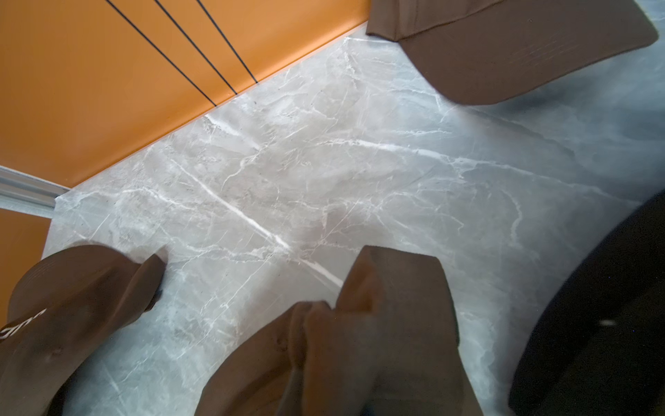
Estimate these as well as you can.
Prompt: Is distance camera to the point at (x=199, y=171) smaller than 0.4 m? Yes or no?
Response: Yes

Prompt: In this image, which is closer: the point at (x=259, y=55) or the point at (x=276, y=162)?
Response: point at (x=276, y=162)

Prompt: Given the point at (x=485, y=198) and the point at (x=77, y=196), return the one closer to the camera.
Response: point at (x=485, y=198)

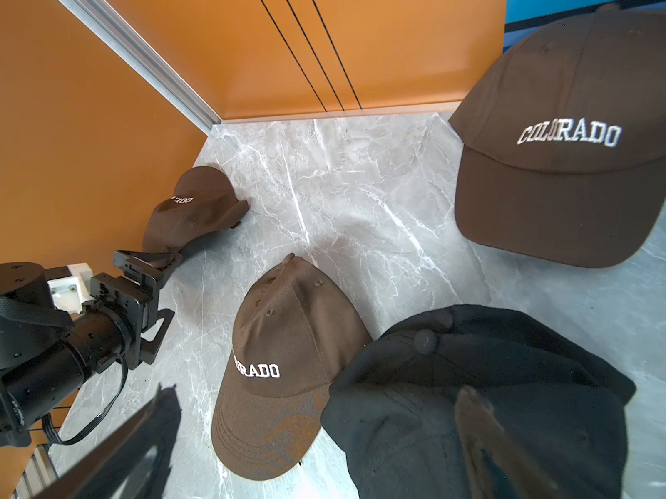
Prompt: Is distance camera to the point at (x=582, y=182) smaller than 0.14 m? Yes or no?
Response: No

Prompt: In this image, which is closer: the point at (x=409, y=366) or the point at (x=210, y=221)?
Response: point at (x=409, y=366)

Prompt: Given the point at (x=378, y=149) and the point at (x=188, y=300), return the one closer to the camera.
Response: point at (x=378, y=149)

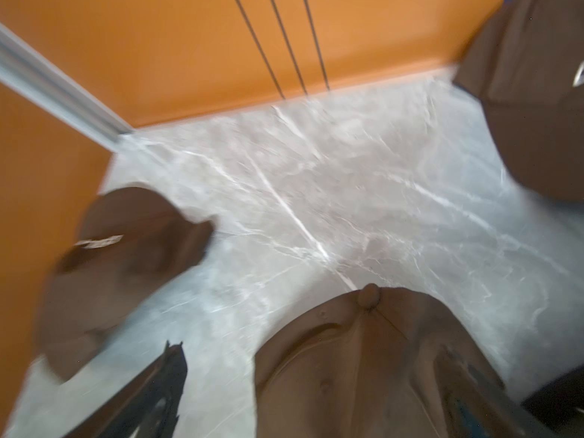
Prompt: Is distance camera to the point at (x=61, y=233) smaller than 0.7 m? Yes or no?
Response: Yes

Prompt: In this image, which is closer: the point at (x=184, y=368) or the point at (x=105, y=261)?
Response: point at (x=184, y=368)

Prompt: Given the point at (x=268, y=383) and the point at (x=21, y=16), return the one closer to the camera.
Response: point at (x=268, y=383)

